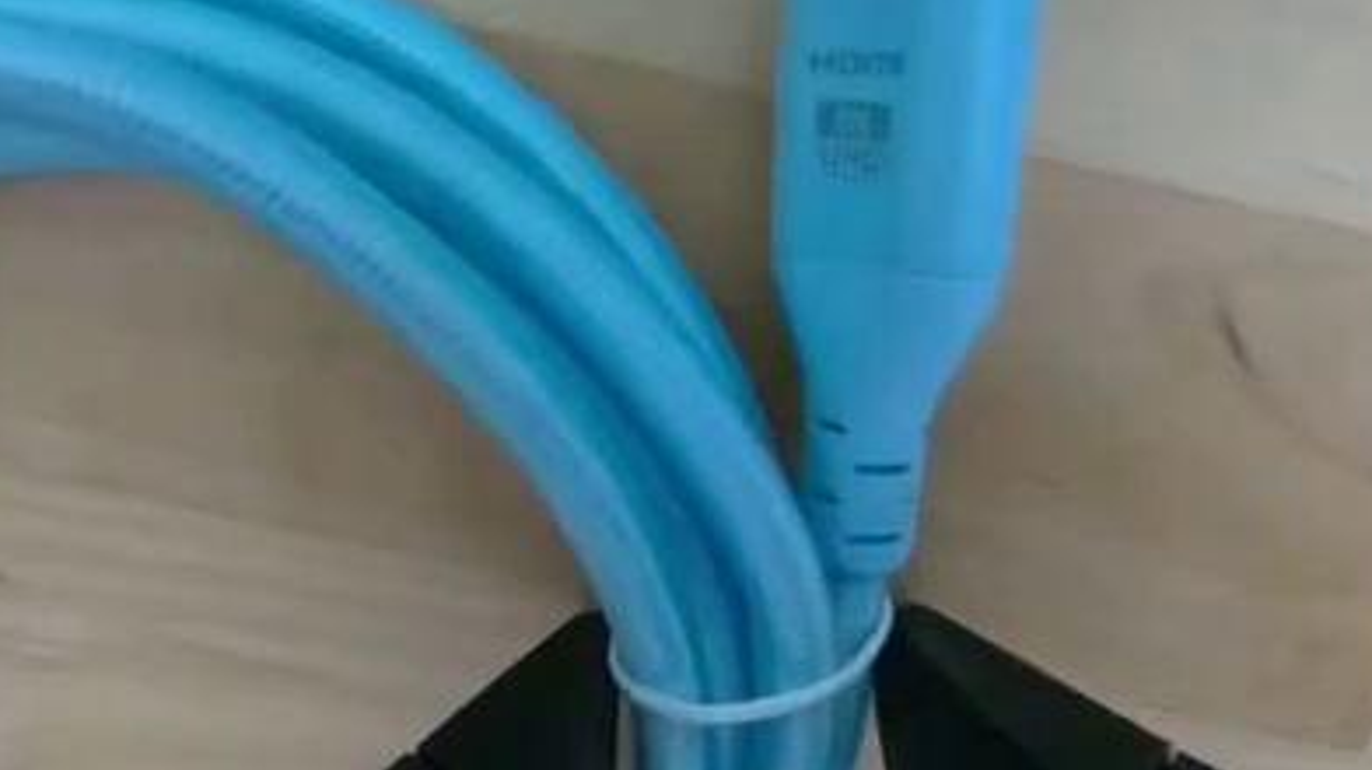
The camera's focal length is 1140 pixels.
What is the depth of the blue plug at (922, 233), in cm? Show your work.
Real size ≈ 1.7 cm
Endpoints: (774, 227), (1012, 238)
Size in pixels = sqrt((1012 - 774)^2 + (238 - 227)^2) = 238 px
Distance = focal length * real size / size in pixels = 1140 * 1.7 / 238 = 8.1 cm
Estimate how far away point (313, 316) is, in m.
0.095
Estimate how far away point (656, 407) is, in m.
0.084
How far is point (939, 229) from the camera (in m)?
0.079
